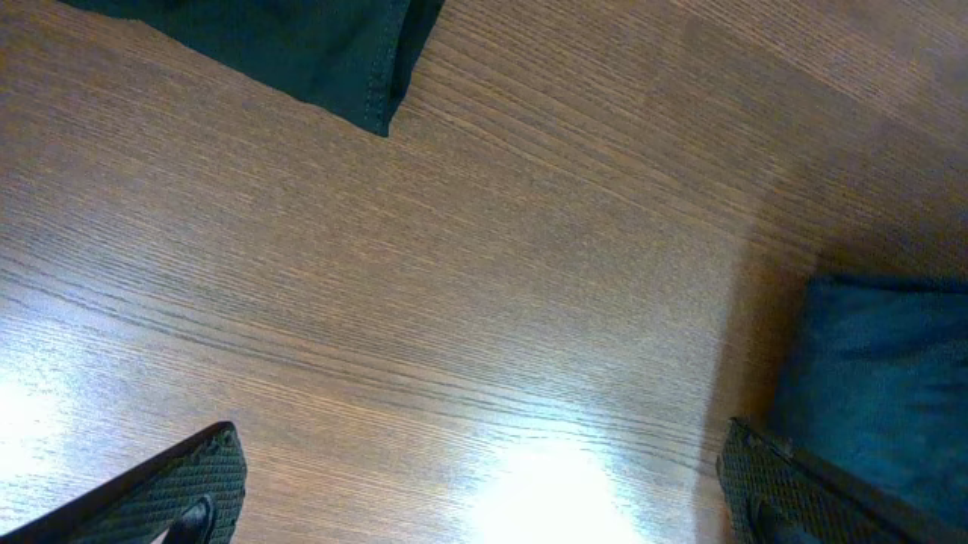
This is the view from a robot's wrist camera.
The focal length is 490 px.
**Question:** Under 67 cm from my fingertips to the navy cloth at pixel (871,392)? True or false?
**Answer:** true

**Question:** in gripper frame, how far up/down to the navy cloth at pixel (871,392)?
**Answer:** down: 12.5 cm

